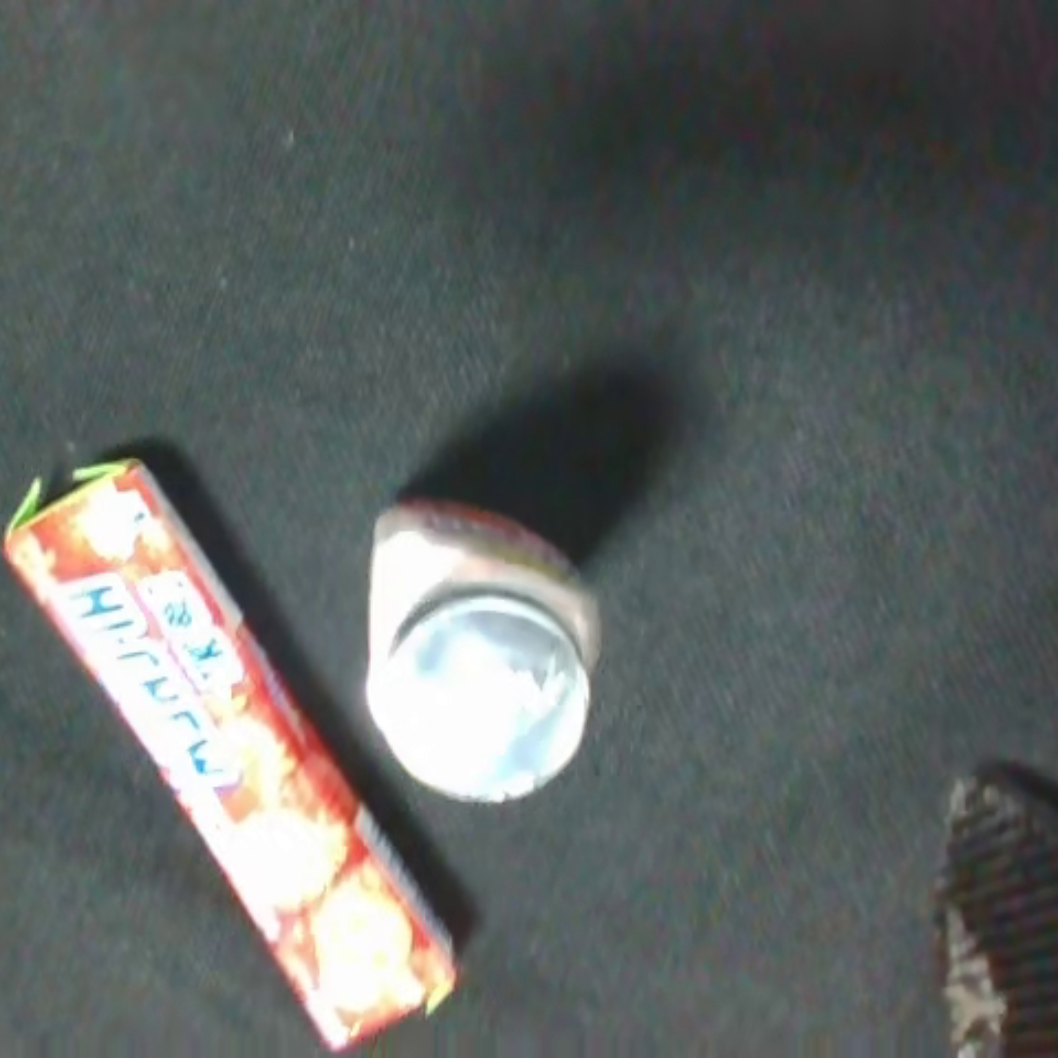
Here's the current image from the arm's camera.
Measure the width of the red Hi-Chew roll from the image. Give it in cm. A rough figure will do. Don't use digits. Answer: three centimetres
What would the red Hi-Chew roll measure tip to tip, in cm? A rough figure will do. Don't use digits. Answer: thirteen centimetres
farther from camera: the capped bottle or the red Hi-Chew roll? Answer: the red Hi-Chew roll
